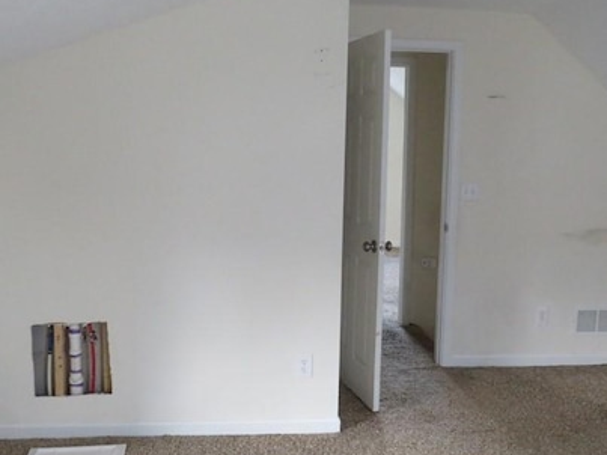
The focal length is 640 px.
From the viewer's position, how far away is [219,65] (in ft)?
9.60

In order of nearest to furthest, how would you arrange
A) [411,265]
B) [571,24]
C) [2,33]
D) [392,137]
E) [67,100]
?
[2,33], [67,100], [571,24], [411,265], [392,137]

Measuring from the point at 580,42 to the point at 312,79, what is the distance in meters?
1.80

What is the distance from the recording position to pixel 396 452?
2.95 metres

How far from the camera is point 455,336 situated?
4066mm

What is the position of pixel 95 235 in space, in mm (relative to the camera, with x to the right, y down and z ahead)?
(-963, 37, 2971)

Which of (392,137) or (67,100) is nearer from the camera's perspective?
(67,100)

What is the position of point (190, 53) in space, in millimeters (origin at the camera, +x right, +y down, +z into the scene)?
(-518, -799, 2905)

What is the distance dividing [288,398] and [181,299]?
28.2 inches

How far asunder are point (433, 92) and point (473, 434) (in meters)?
2.46

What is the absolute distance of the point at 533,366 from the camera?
4096 mm

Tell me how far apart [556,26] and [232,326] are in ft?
8.50

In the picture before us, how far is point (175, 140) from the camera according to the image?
2953 millimetres

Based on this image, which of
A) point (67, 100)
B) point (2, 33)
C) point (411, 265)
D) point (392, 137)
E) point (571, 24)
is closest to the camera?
point (2, 33)

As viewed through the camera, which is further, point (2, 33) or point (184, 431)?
point (184, 431)

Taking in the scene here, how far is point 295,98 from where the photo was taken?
2.98 metres

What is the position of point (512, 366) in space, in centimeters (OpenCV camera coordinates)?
(134, 89, 409)

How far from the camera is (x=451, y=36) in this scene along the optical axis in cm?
383

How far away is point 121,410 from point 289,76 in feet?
5.84

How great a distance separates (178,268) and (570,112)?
2.60 metres

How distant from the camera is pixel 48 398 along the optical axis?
305 cm

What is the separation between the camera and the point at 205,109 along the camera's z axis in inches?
116

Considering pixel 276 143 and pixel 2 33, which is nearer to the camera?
pixel 2 33
